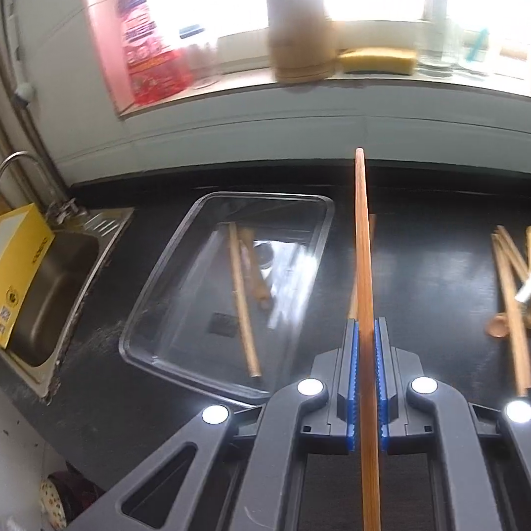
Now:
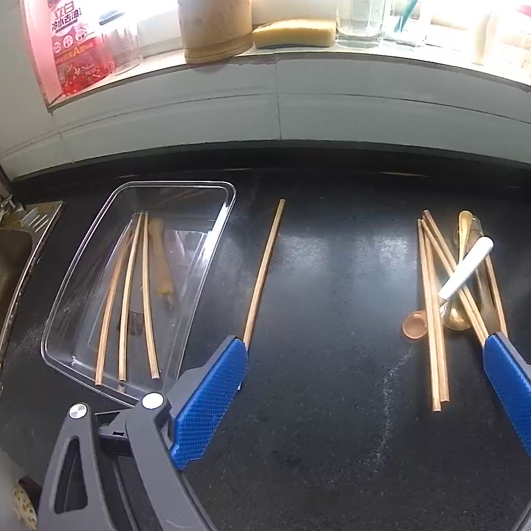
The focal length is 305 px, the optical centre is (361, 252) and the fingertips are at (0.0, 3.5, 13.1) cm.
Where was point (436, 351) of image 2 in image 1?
[520, 348]
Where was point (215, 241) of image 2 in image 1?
[316, 249]
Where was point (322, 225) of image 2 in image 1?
[406, 237]
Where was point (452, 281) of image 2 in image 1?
[526, 287]
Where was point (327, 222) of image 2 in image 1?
[410, 235]
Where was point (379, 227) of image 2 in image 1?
[456, 240]
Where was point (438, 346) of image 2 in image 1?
[521, 344]
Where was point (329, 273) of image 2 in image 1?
[415, 280]
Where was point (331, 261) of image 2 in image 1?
[416, 269]
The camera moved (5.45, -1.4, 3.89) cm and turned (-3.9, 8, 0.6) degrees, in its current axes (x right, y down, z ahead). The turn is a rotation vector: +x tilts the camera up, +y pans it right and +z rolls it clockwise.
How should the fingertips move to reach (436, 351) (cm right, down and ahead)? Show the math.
In image 1: (520, 348)
Lens distortion: too large to triangulate
Depth by eye ≈ 26.0 cm
Right of the camera ≈ 6.8 cm
Down from the camera ≈ 9.0 cm
From the fingertips = (right, down, depth) − fingertips = (6.8, 9.0, 26.0) − (0.0, 3.5, 13.1) = (6.8, 5.5, 12.9) cm
Between the fingers? no
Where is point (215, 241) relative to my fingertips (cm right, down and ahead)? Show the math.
In image 1: (316, 249)
Lens distortion: too large to triangulate
Depth by eye ≈ 29.2 cm
Right of the camera ≈ -15.2 cm
Down from the camera ≈ -1.2 cm
From the fingertips = (right, down, depth) − fingertips = (-15.2, -1.2, 29.2) − (0.0, 3.5, 13.1) = (-15.2, -4.7, 16.1) cm
Between the fingers? no
